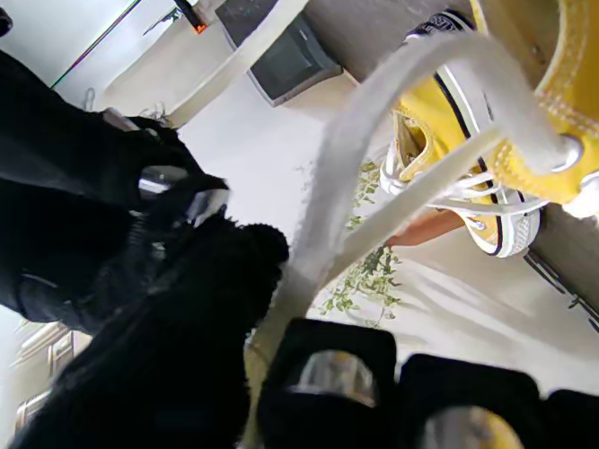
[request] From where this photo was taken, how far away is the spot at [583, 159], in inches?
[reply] 5 inches
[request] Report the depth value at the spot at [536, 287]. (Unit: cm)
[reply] 46 centimetres
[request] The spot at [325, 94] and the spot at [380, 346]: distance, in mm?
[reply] 706 millimetres
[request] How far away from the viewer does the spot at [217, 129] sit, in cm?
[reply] 81 centimetres
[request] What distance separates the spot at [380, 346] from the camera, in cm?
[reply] 8 centimetres
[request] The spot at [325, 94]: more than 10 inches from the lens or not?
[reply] yes
